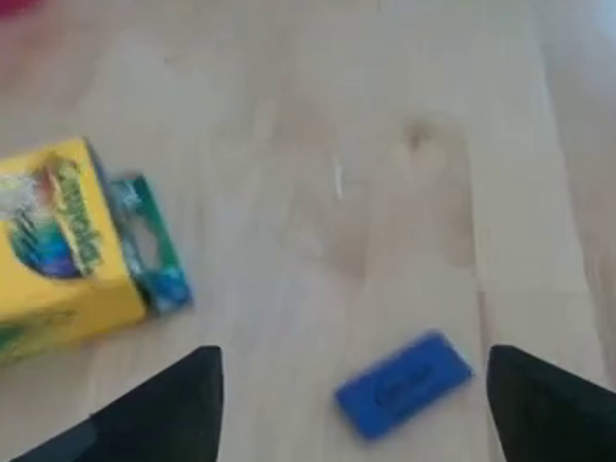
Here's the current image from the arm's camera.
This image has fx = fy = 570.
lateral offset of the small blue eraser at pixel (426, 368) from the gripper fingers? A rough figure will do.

right: 3 centimeters

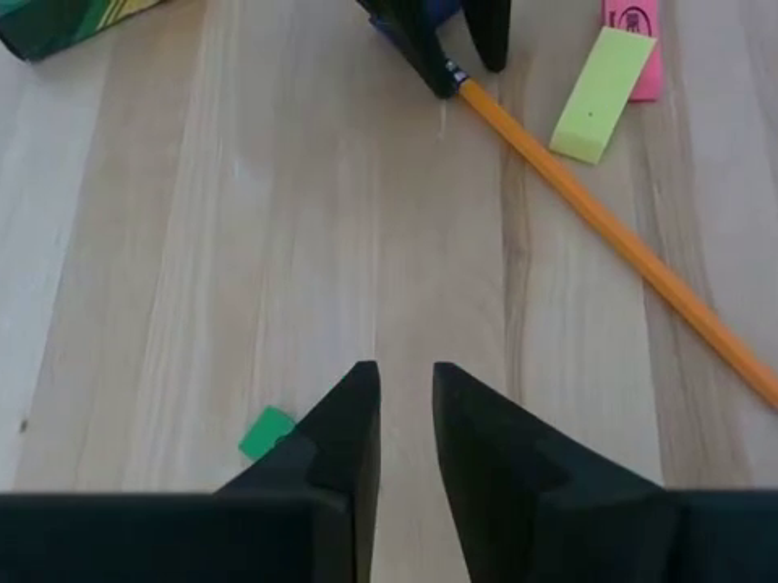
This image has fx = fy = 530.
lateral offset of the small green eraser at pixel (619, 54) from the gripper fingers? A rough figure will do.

right: 9 centimeters

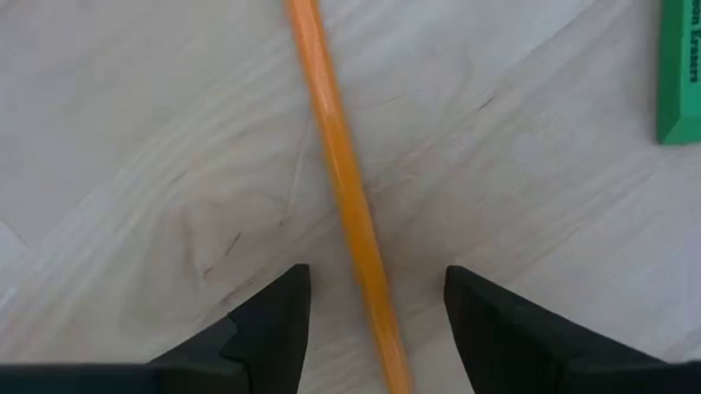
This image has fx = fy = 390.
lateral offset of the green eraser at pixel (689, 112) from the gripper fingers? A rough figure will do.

right: 7 centimeters

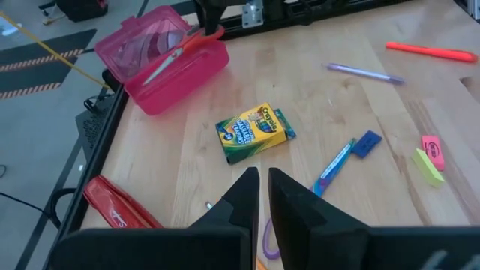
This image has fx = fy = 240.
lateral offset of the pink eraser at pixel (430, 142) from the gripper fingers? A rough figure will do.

right: 24 centimeters

